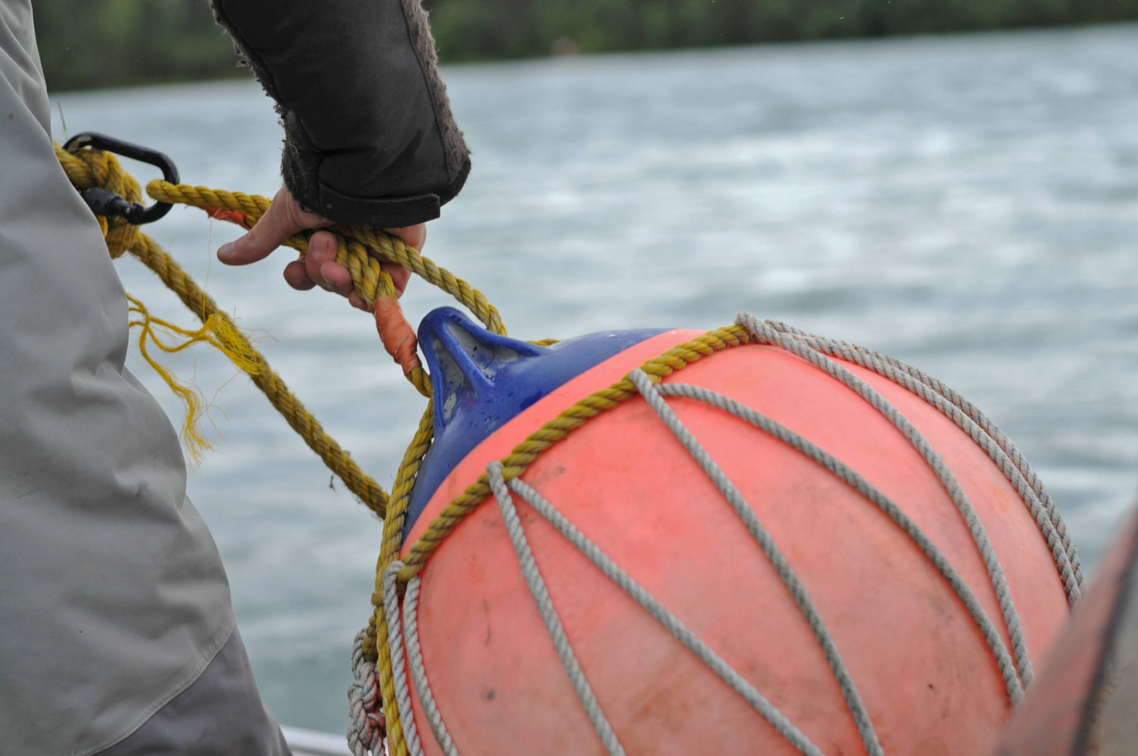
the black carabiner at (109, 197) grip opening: 0.062 m.
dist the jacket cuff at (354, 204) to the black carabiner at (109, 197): 0.231 m.
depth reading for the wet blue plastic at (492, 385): 1.084 m.
